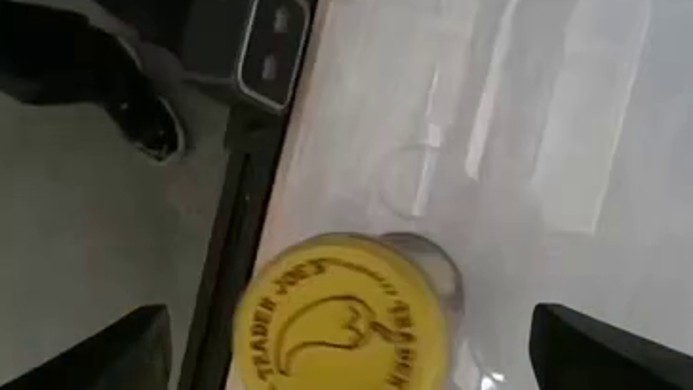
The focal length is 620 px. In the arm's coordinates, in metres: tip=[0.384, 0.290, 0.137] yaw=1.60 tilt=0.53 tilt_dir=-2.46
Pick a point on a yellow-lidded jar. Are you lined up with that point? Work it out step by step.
Yellow-lidded jar: pixel (341, 343)
Spot straight below the gripper: (384, 318)
Offset right in the picture ≈ -0.009 m
Offset up in the picture ≈ -0.006 m
Picture right, in the arm's axes = (cos(yaw), sin(yaw)) = (cos(1.60), sin(1.60)) = (-0.029, 1.000)
Picture up, in the arm's axes = (-sin(yaw), cos(yaw)) = (-1.000, -0.029)
Move = offset right × picture right + offset up × picture up = -0.009 × (-0.029, 1.000) + (-0.006) × (-1.000, -0.029) = (0.006, -0.009) m
Goal = tip + move = (0.384, 0.290) + (0.006, -0.009) = (0.390, 0.281) m
Length of the move = √(0.006² + (-0.009)²) = 0.011 m
Lined up (within 0.02 m)? 0.011 < 0.02, so yes
